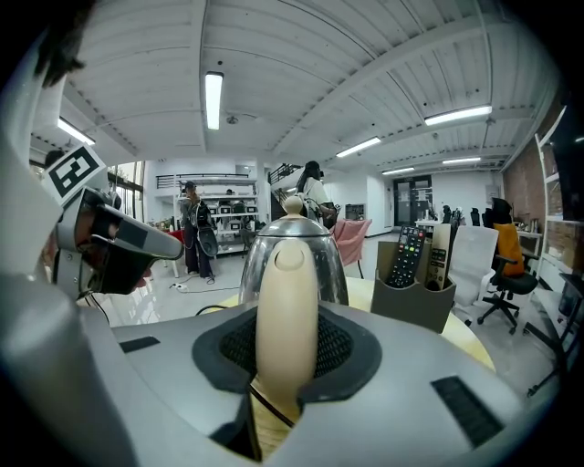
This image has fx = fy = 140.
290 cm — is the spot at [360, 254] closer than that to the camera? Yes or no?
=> yes
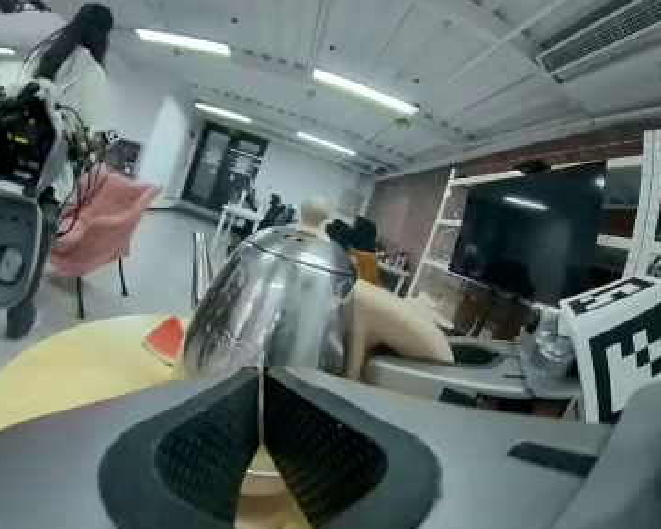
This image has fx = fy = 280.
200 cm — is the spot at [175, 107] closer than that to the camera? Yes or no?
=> no
